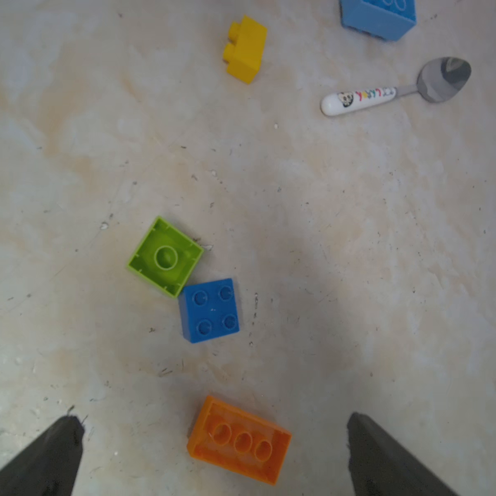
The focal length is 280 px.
Along the gripper's axis, how far is the blue oblong brick at (378,17) ahead of the jaws (mm)? Format: JSON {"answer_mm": 227}
Are my finger tips less than 52 mm off from the orange oblong brick at (238,440)? Format: JSON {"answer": false}
In this picture, the blue oblong brick at (378,17) is left of the gripper or right? Format: JSON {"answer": "right"}
